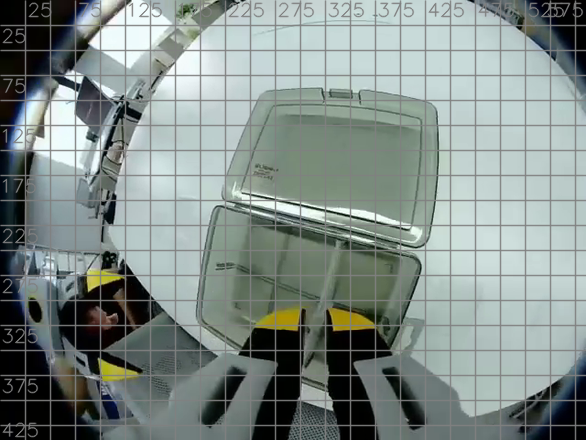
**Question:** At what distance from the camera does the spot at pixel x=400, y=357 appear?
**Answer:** 56 mm

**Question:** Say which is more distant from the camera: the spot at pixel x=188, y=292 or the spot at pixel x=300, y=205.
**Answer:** The spot at pixel x=188, y=292

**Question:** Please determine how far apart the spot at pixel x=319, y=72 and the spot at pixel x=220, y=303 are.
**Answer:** 297 mm

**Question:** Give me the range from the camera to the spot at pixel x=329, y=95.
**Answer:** 143 mm

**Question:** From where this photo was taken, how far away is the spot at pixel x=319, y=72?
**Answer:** 192 mm

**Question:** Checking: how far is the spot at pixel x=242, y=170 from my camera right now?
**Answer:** 161 mm

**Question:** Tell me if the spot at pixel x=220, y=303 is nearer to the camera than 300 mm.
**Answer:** Yep

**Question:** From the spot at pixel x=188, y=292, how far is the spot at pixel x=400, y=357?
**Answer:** 257 mm

